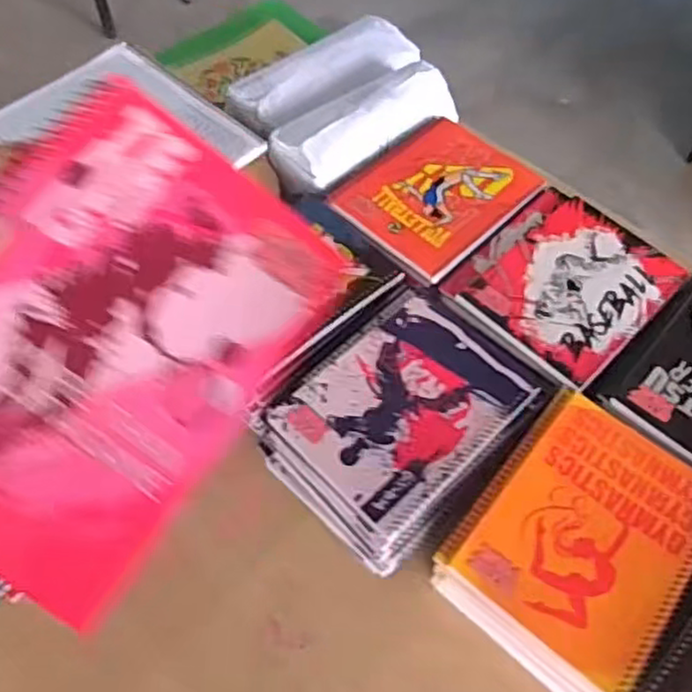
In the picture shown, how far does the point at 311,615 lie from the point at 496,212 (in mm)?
447

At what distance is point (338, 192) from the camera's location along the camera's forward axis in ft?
2.59

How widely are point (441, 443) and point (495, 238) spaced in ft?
0.83

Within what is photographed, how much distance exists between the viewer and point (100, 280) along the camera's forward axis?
0.30m

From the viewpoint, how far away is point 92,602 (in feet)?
0.95

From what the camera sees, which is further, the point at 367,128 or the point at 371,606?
the point at 367,128

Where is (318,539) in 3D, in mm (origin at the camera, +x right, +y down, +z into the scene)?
(-24, 172, 653)

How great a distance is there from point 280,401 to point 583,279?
1.095 feet

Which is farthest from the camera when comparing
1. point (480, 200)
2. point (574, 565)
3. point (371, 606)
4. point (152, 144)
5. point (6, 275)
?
point (480, 200)

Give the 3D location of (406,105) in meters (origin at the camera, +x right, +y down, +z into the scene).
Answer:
(0.074, -0.296, 0.835)

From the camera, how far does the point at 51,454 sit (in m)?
0.29

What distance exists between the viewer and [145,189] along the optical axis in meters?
0.32

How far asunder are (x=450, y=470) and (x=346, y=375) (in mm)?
127

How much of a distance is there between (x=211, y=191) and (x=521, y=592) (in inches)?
15.50

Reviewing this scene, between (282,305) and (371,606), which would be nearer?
(282,305)

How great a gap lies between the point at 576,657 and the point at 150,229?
43.3 centimetres

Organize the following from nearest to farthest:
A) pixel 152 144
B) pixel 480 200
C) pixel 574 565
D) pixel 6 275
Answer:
1. pixel 6 275
2. pixel 152 144
3. pixel 574 565
4. pixel 480 200

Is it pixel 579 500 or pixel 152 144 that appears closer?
pixel 152 144

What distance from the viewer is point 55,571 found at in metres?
0.29

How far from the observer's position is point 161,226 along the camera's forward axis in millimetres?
318

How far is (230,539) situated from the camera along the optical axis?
2.108 feet

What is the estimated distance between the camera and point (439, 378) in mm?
647

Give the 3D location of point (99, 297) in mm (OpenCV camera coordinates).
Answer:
(-106, -22, 305)
